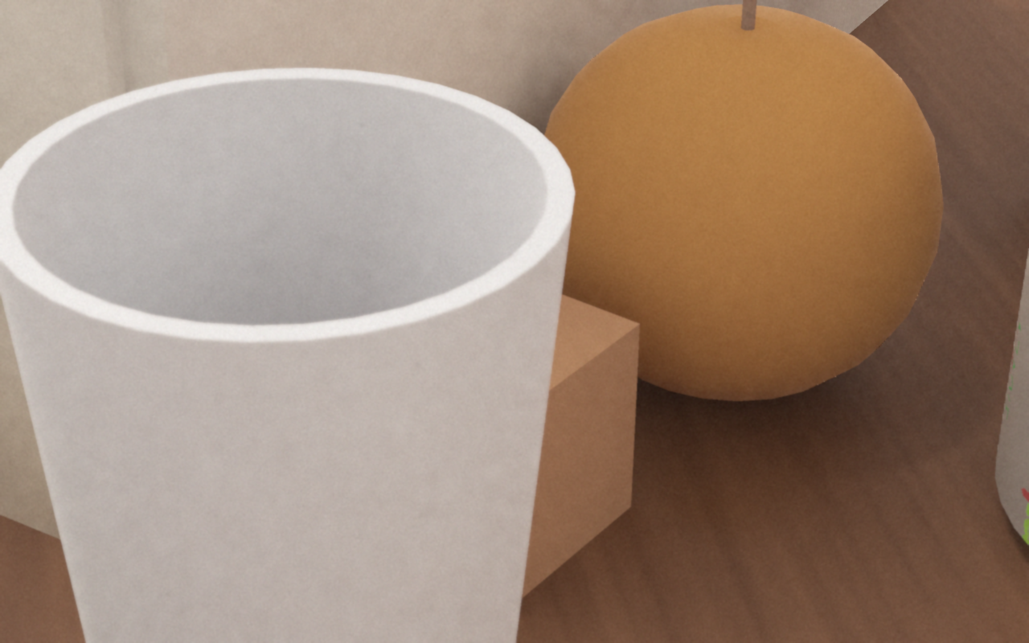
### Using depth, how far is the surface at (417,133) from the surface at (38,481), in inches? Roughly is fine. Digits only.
5

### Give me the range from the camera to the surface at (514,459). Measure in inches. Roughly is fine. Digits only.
10

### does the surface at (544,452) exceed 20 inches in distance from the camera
nope

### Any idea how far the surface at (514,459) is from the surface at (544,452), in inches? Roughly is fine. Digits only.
4

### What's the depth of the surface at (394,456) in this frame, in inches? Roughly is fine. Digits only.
9

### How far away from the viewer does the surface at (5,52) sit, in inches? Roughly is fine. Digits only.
13

